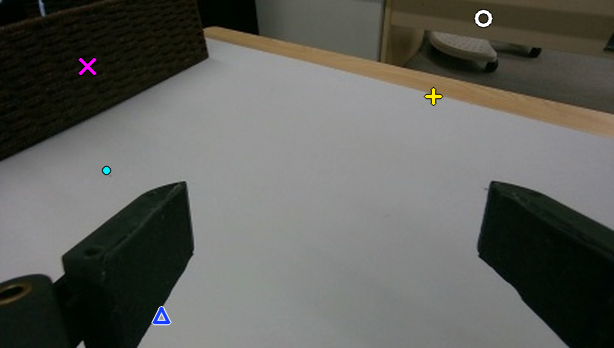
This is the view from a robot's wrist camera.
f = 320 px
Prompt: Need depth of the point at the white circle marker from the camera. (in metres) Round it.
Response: 1.18

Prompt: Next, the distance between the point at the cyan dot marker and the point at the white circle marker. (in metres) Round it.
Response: 1.35

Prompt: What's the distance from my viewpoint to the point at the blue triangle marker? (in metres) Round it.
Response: 0.22

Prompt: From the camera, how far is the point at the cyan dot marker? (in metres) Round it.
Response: 0.34

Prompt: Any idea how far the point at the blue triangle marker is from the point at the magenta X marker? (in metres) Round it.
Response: 0.34

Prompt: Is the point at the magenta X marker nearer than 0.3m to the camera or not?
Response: No.

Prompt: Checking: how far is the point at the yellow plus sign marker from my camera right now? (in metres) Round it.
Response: 0.41

